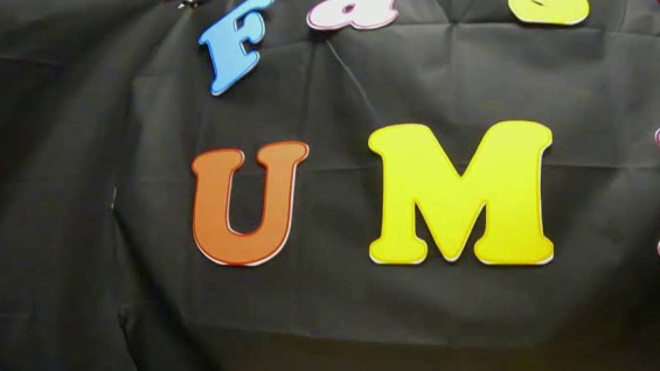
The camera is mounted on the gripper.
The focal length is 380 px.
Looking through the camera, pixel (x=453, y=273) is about 72 centimeters away.
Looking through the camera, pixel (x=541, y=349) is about 62 centimeters away.
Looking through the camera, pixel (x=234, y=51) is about 111 centimeters away.
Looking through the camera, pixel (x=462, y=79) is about 83 centimeters away.
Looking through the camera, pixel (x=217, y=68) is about 111 centimeters away.
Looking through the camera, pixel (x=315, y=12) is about 103 centimeters away.
